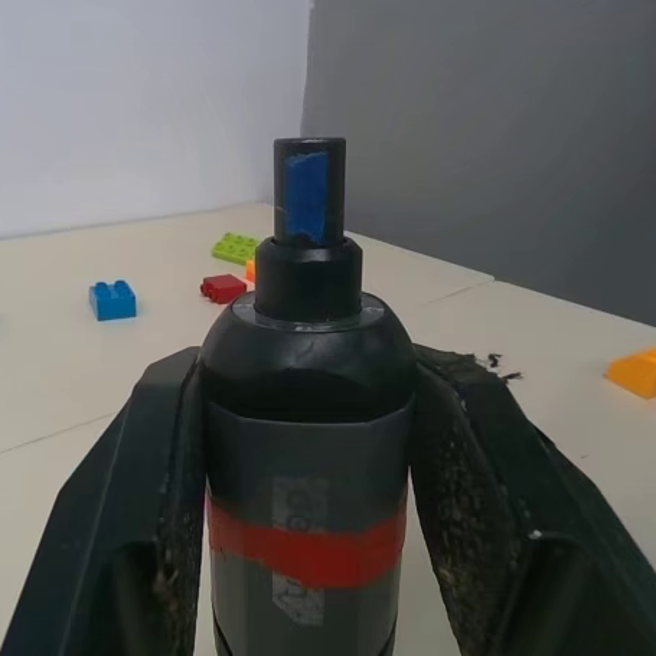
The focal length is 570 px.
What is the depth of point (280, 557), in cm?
8.5
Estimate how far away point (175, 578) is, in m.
0.063
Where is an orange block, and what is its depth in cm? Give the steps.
Location: (650, 374)
Edges: (643, 353), (654, 397)
Size in the image = √((654 − 643)² + (397 − 353)²) = 45 px
Actual size ≈ 3.2 cm
Depth = focal length × actual size / size in the image = 570 × 3.2 / 45 = 40.5 cm
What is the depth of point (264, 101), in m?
0.842
